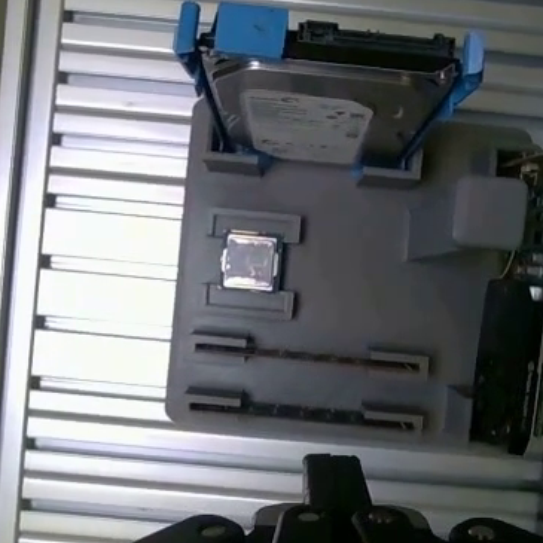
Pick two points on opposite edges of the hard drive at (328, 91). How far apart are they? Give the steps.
Physical size ≈ 11.2 cm
Edges: (189, 72), (454, 109)
Size in the image = √((454 − 189)² + (109 − 72)²) = 268 px
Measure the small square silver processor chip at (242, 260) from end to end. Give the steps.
Physical size ≈ 3.4 cm
Edges: (221, 259), (278, 263)
Size in the image = √((278 − 221)² + (263 − 259)²) = 57 px
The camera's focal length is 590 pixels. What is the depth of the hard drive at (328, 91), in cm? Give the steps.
Distance = focal length × physical size / size in the image = 590 × 11.2 / 268 = 24.7 cm
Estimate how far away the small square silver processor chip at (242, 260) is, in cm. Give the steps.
Distance = focal length × physical size / size in the image = 590 × 3.4 / 57 = 35.2 cm
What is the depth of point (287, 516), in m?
0.113
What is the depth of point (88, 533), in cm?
37.9
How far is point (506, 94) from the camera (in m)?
0.377
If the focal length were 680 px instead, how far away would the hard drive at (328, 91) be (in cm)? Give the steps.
Distance = focal length × physical size / size in the image = 680 × 11.2 / 268 = 28.4 cm
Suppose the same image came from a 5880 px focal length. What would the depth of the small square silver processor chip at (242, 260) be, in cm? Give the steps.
Distance = focal length × physical size / size in the image = 5880 × 3.4 / 57 = 350.7 cm
